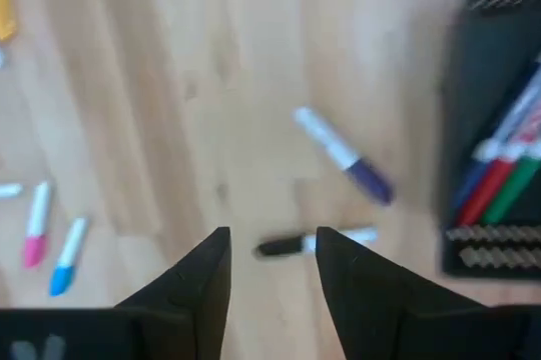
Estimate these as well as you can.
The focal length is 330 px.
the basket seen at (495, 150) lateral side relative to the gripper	right
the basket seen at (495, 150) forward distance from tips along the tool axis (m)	0.09
